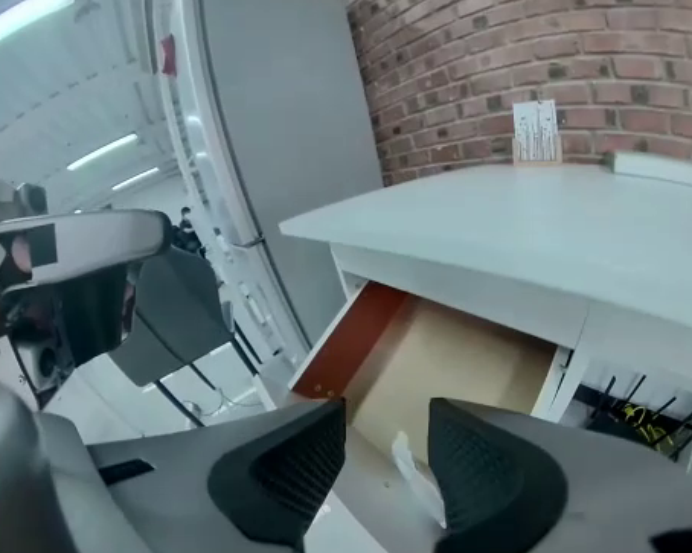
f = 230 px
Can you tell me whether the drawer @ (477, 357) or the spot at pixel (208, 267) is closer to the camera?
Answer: The drawer @ (477, 357)
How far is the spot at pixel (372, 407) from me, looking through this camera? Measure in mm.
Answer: Around 323 millimeters
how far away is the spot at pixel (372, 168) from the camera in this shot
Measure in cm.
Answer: Around 77.5 centimeters
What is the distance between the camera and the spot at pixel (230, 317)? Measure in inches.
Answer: Around 32.3 inches
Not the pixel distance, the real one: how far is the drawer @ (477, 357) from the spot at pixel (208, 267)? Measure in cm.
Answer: Around 72.8 centimeters
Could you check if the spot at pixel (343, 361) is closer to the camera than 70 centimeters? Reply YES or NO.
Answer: YES
